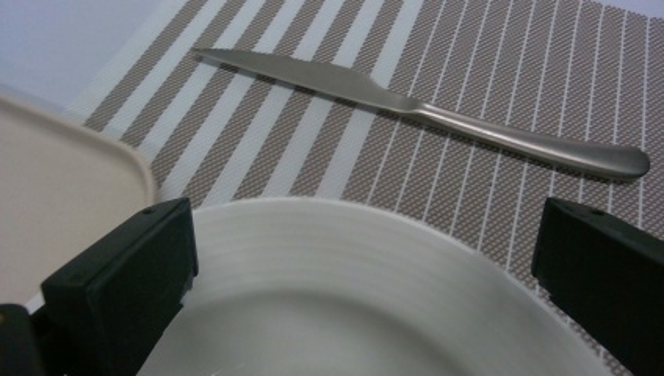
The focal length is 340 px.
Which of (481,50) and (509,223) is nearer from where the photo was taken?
(509,223)

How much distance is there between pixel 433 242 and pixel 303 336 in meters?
0.055

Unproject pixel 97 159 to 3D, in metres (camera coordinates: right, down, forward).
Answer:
(-0.110, -0.013, 0.160)

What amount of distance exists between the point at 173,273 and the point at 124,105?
13.9cm

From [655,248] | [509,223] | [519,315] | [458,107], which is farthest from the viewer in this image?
[458,107]

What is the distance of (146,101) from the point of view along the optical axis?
0.179m

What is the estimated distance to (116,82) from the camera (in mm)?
184

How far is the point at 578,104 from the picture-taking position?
17.6cm

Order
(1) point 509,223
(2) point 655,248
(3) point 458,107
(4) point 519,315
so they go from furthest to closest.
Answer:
(3) point 458,107, (1) point 509,223, (4) point 519,315, (2) point 655,248

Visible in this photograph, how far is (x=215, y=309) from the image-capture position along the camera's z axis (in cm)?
11.1

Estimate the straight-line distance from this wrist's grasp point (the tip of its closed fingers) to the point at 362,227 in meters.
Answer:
0.007

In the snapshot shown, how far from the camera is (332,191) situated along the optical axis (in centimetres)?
15.6

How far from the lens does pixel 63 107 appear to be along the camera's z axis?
177 millimetres

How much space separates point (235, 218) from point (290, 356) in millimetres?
52

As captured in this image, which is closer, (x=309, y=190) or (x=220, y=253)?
(x=220, y=253)

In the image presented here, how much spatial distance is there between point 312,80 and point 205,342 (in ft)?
0.425

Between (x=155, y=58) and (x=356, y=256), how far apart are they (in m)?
0.164

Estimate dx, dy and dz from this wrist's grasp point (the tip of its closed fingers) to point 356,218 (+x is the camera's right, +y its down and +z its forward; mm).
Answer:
(-1, 4, 1)

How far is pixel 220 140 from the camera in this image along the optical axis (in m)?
0.168

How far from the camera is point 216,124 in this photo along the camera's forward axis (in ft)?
0.563

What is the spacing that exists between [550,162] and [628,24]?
0.115 meters

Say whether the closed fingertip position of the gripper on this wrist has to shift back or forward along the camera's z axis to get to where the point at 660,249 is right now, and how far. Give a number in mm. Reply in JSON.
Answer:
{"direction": "back", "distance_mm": 49}

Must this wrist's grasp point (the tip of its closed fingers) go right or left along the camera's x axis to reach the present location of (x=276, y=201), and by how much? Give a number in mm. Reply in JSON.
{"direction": "left", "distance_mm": 27}

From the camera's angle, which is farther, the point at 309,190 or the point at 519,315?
the point at 309,190

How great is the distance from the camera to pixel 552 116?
6.80 inches

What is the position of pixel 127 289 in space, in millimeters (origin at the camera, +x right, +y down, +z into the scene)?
(-37, 18, 61)

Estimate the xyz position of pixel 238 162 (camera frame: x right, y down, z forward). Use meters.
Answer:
(-0.044, -0.012, 0.163)
